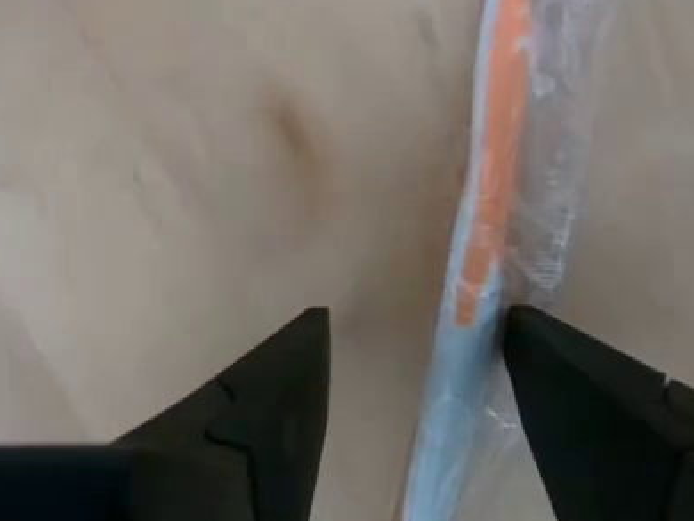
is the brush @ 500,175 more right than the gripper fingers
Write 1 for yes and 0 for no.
1
